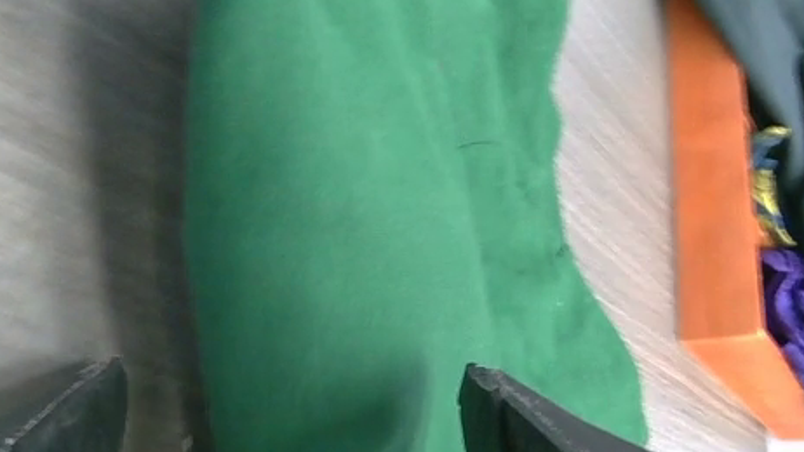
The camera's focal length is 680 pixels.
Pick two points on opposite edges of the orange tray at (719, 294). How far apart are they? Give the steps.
Physical size ≈ 33.3 cm
Edge pixels: (668, 50), (773, 433)
Size in the image = √((773 - 668)² + (433 - 50)²) = 397 px
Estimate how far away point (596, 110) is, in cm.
40.7
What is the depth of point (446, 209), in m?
0.184
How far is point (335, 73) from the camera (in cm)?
15.2
